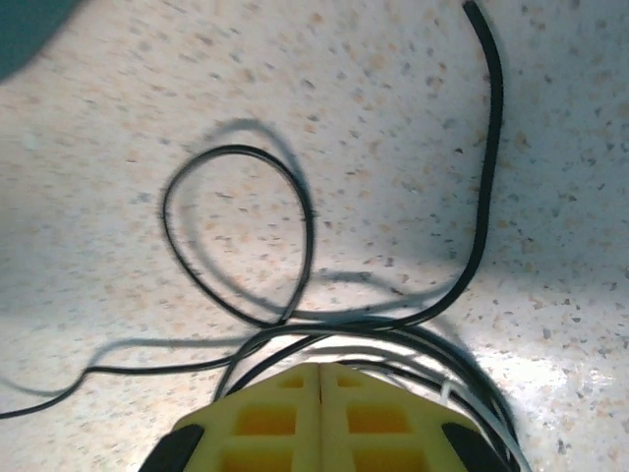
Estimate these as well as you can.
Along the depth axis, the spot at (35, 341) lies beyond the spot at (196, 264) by 0.05 meters.
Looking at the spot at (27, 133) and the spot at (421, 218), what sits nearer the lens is the spot at (421, 218).
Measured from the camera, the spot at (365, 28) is 0.11 meters away.
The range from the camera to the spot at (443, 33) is 0.11 meters.
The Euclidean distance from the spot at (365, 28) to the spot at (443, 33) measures 0.02 meters.
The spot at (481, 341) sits 0.12 meters from the camera.
